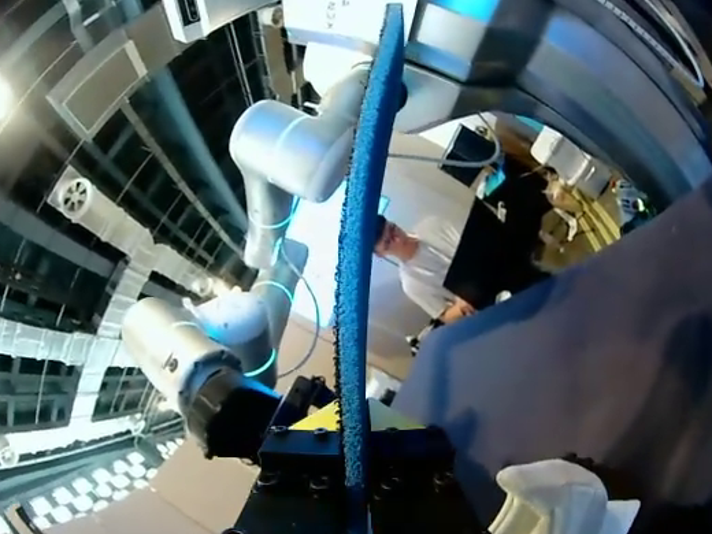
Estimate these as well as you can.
distance from camera to pixel 233,390 (mm):
182
pixel 258,374 camera depth (mm):
382
pixel 426,149 depth (from camera) (mm):
2655
pixel 560,333-pixel 163,385 closer to camera:
pixel 163,385
